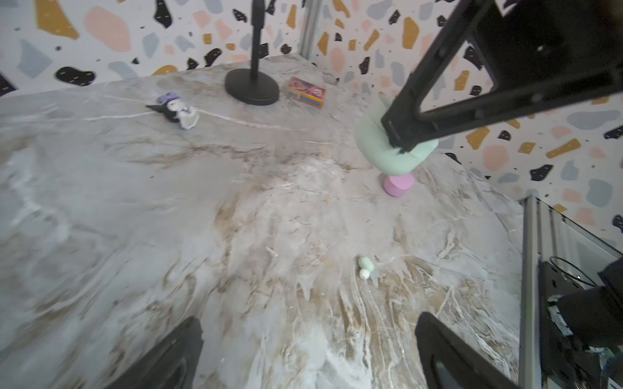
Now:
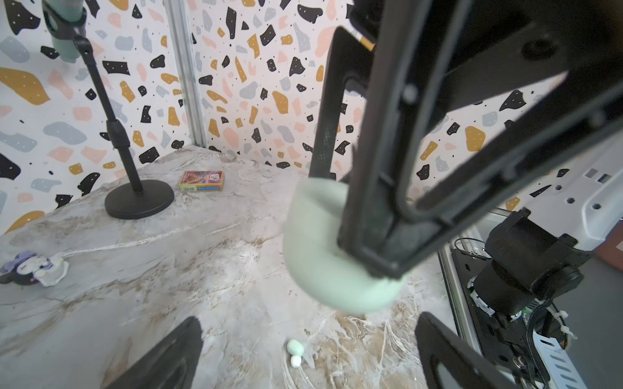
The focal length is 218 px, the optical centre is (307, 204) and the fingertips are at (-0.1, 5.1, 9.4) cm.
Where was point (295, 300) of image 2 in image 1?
[371, 229]
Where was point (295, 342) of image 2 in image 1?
[367, 259]
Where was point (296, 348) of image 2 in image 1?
[368, 265]
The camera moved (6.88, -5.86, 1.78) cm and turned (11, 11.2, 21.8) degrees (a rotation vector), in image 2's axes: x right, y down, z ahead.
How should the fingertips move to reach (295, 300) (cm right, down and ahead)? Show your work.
Match in image 1: (371, 229)
Lens distortion: small, but non-square pixels can throw off triangulation
Estimated depth ≈ 32.0 cm
Right of the camera ≈ -1.8 cm
Down from the camera ≈ 13.0 cm
From the fingertips = (right, down, depth) - fingertips = (-1.8, 13.0, 32.0) - (-0.1, 5.1, 9.4) = (-1.7, 7.9, 22.6) cm
Between the fingers? no
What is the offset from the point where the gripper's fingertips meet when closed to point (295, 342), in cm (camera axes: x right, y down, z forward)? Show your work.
Match in image 1: (367, 259)
Lens distortion: small, but non-square pixels can throw off triangulation
Estimated depth ≈ 26.3 cm
Right of the camera ≈ -1.5 cm
Down from the camera ≈ 15.5 cm
From the fingertips = (right, down, depth) - fingertips = (-1.5, 15.5, 26.3) - (-0.1, 5.1, 9.4) = (-1.4, 10.4, 16.9) cm
Between the fingers? no
